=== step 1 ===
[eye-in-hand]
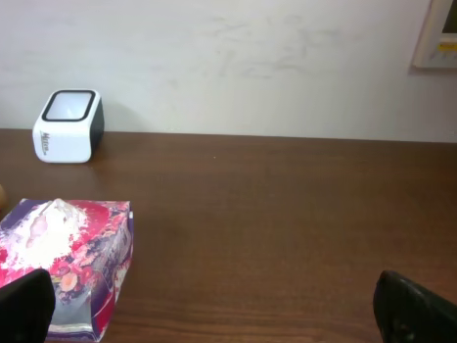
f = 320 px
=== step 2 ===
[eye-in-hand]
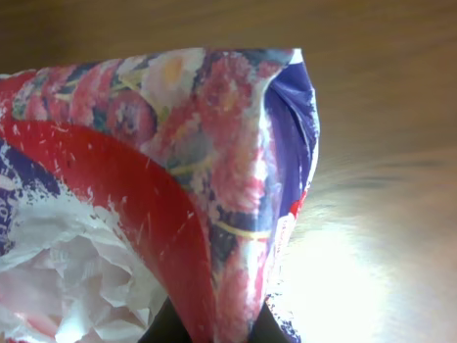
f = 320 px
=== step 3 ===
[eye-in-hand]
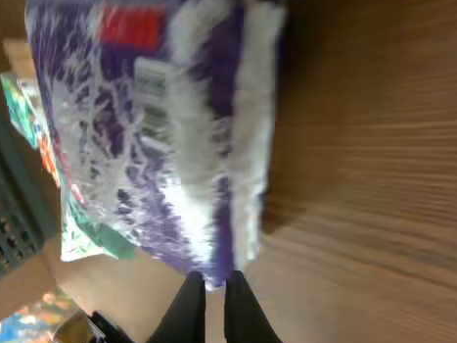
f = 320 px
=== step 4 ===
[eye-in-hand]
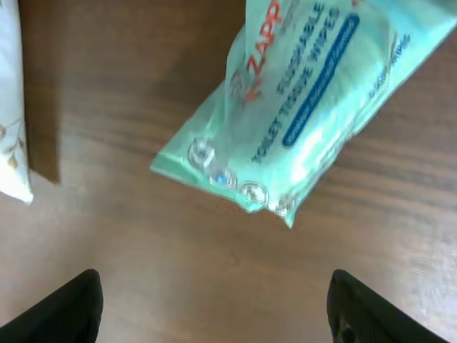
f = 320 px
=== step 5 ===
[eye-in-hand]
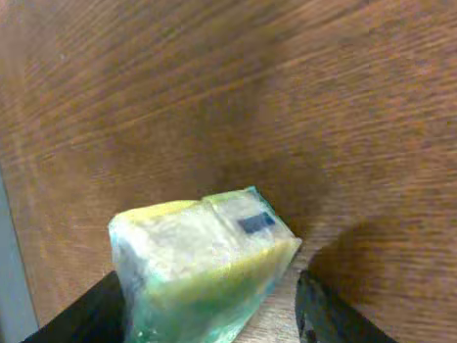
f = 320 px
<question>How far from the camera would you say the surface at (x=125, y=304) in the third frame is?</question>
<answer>~46.9 centimetres</answer>
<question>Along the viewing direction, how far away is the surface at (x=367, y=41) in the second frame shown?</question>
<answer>~22.1 centimetres</answer>
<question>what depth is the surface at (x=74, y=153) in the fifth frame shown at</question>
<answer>~17.1 centimetres</answer>
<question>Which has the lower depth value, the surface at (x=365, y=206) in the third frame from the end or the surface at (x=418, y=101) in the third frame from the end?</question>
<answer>The surface at (x=418, y=101) in the third frame from the end</answer>
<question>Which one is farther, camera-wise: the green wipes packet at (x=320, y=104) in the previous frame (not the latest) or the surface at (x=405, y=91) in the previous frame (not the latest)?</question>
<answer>The surface at (x=405, y=91) in the previous frame (not the latest)</answer>
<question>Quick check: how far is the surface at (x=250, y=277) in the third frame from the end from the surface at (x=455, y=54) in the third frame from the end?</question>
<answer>~16.8 centimetres</answer>
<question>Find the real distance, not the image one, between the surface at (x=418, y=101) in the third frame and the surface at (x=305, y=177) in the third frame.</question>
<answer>~5.7 centimetres</answer>
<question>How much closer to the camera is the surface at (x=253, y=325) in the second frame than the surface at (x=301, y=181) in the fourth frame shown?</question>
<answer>6.8 centimetres</answer>
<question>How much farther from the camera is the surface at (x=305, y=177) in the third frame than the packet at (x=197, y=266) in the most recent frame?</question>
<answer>7.9 centimetres</answer>
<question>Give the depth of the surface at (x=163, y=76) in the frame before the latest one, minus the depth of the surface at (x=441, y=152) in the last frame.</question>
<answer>9.5 centimetres</answer>
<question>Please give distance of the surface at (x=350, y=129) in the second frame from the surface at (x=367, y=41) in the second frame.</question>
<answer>~6.0 centimetres</answer>
